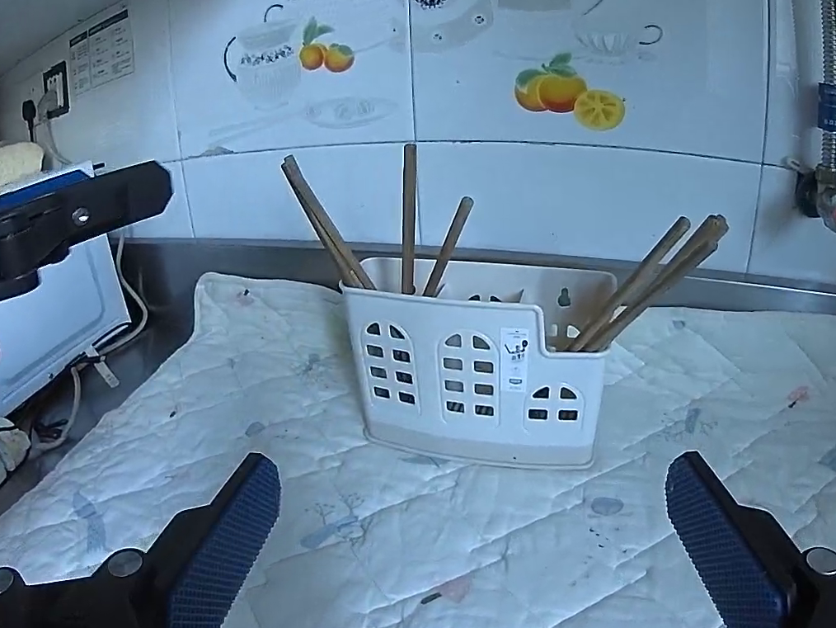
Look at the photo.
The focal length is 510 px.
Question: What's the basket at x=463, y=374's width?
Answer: 18.7 centimeters

